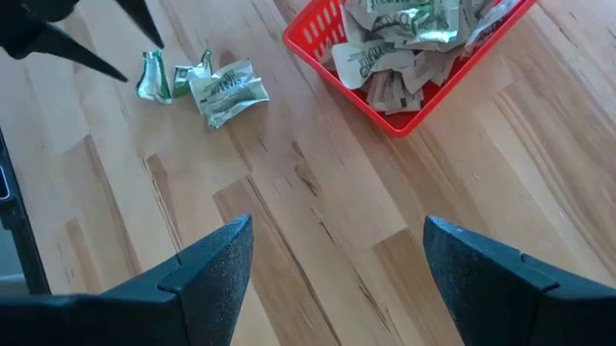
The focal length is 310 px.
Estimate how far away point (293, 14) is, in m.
0.287
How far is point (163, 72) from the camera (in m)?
0.294
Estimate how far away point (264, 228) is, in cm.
26.4
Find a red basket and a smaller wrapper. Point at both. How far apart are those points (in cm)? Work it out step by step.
Red basket: at (315, 32), depth: about 23.8 cm
Smaller wrapper: at (152, 86), depth: about 29.5 cm
Difference in the image plane: about 15.6 cm
Depth difference = 29.5 - 23.8 = 5.7 cm
Total distance = sqrt(difference in the image plane^2 + depth difference^2) = sqrt(15.6^2 + 5.7^2) = 16.6 cm
